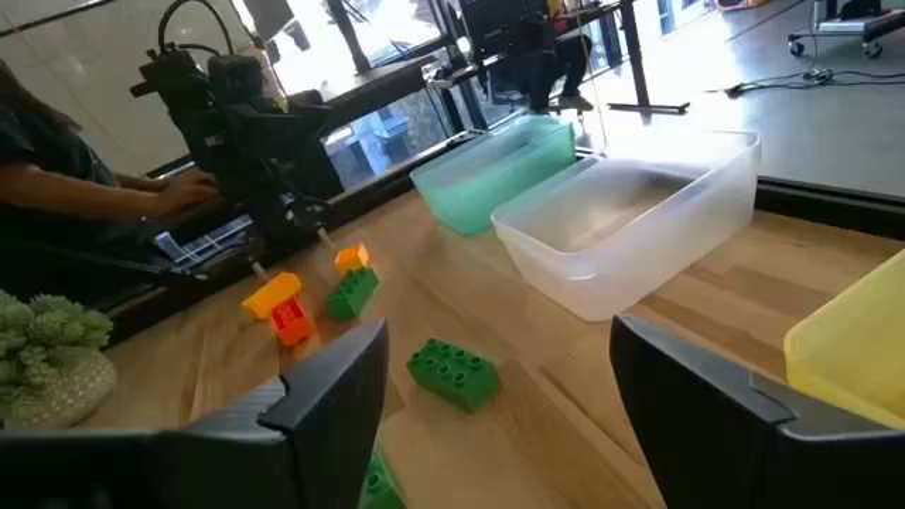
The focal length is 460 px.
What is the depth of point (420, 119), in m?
3.208
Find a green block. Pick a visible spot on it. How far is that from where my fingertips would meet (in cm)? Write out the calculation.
Where the fingertips would meet: pixel (506, 333), depth ≈ 10.9 cm
Green block: pixel (450, 372), depth ≈ 31.3 cm
Forward = object depth − fingertip depth = 31.3 − 10.9 = 20.4 cm
Right of the fingertips ≈ -1.8 cm
Down from the fingertips ≈ 6.1 cm
Total distance = √(forward² + right² + down²) = √(20.4² + (-1.8)² + 6.1²) = 21.4 cm
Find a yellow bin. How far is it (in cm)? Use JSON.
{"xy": [846, 341], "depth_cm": 19.7}
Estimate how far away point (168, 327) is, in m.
0.627
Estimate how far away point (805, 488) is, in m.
0.053
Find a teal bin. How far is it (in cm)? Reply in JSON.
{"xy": [523, 153], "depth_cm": 52.8}
